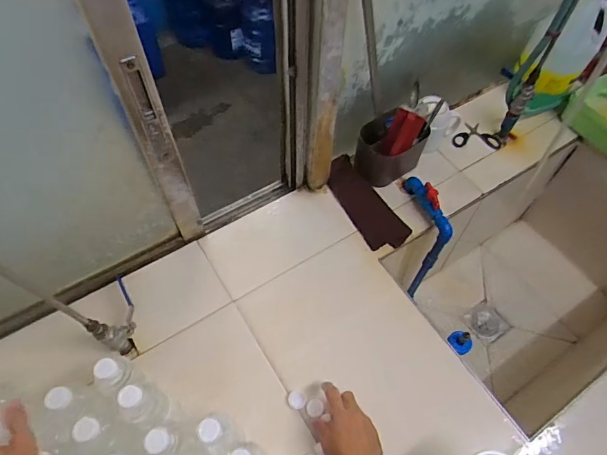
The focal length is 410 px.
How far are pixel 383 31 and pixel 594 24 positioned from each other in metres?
0.55

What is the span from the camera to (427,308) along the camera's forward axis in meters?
1.20

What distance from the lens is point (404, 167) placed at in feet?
3.14

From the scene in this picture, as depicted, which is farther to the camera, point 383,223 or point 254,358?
point 383,223

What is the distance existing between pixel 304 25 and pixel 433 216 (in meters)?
0.47

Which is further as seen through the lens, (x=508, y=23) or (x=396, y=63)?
(x=508, y=23)

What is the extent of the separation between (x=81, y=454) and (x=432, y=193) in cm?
75.5

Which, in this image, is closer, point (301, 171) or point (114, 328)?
point (114, 328)

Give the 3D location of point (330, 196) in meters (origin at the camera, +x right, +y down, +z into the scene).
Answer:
(0.059, -0.068, 0.917)

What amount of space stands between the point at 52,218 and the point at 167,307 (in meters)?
0.25

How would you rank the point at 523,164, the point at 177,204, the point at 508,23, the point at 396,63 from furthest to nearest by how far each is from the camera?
the point at 523,164
the point at 508,23
the point at 396,63
the point at 177,204

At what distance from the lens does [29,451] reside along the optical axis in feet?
1.50

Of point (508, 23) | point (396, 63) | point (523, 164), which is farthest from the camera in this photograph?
point (523, 164)

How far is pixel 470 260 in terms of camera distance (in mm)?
1234

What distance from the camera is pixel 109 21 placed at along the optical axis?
1.550 ft

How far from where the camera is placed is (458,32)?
2.877 ft

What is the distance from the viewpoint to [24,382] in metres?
0.67

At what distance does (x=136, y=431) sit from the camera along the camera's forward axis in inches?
22.42

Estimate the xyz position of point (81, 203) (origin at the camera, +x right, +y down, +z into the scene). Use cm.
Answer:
(-36.1, -3.9, 67.1)

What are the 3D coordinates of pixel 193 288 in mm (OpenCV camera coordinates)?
(-211, 117, 792)

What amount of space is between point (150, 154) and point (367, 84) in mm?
453

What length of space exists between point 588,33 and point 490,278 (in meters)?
0.68

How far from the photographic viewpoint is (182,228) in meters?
0.82
